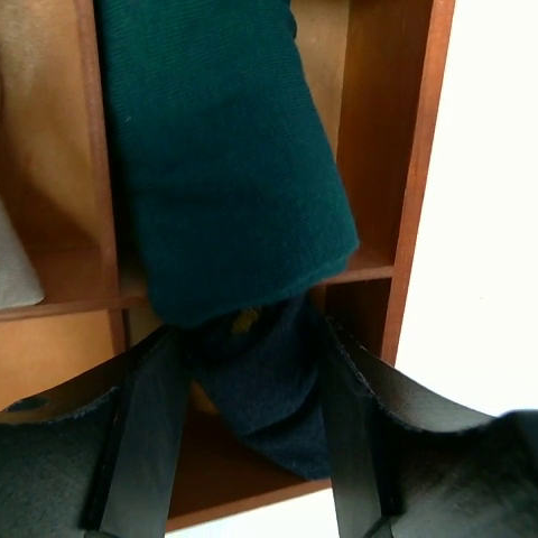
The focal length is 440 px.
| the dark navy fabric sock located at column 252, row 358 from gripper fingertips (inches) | 0.8 |
